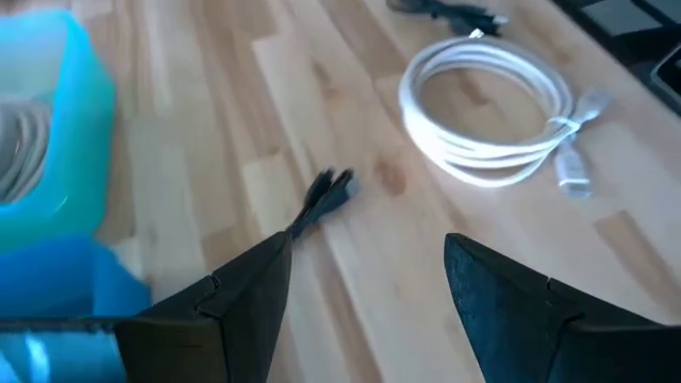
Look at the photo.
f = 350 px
- lateral gap from the fingertips to the blue plastic bin near (50, 56): 0.278 metres to the left
- gripper approach offset of the blue plastic bin near (50, 56): 0.238 metres
- the blue plastic bin near (50, 56) above/below tool axis (wrist cam): 0.067 metres up
